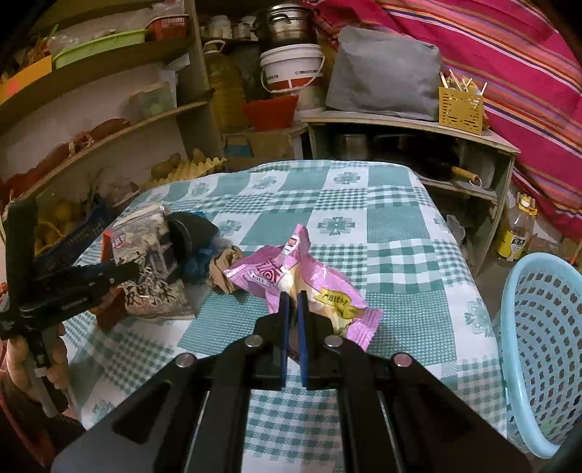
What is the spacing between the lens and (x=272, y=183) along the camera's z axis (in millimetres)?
428

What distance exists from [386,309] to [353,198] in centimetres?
20.5

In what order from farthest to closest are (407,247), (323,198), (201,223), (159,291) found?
(323,198) → (201,223) → (407,247) → (159,291)

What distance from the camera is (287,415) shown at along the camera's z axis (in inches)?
4.72

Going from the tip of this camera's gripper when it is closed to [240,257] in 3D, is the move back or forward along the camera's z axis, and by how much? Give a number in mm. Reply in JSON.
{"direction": "forward", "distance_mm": 89}

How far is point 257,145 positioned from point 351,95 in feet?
1.444

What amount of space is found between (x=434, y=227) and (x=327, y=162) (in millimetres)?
271

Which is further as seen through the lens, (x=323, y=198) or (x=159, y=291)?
(x=323, y=198)

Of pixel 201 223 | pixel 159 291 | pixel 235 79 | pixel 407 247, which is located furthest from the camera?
pixel 235 79

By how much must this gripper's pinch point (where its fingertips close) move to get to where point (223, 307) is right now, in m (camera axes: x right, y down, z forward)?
(-0.069, 0.032, 0.079)

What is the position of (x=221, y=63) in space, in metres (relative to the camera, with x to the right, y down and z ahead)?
(-0.315, -0.787, 0.740)

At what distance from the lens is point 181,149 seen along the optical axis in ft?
3.046

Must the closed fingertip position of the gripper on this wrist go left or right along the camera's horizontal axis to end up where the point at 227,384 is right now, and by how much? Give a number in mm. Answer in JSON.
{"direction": "left", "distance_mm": 20}

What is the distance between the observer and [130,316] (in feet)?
0.679

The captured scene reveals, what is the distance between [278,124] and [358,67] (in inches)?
15.06

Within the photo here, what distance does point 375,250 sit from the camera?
238 mm

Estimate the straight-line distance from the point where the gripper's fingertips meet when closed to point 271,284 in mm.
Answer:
17

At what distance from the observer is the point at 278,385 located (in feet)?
0.213

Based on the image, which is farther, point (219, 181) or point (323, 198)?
point (219, 181)

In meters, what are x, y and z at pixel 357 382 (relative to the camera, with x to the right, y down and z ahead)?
(0.020, 0.044, 0.056)

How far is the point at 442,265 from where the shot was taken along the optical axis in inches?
7.75

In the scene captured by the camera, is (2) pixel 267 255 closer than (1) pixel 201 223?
Yes

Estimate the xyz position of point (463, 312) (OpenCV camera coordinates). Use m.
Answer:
(0.152, 0.065, 0.147)

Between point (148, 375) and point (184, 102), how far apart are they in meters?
0.976

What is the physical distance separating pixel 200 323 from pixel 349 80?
932mm

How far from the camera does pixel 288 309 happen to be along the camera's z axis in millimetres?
106

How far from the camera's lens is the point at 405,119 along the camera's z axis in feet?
1.967
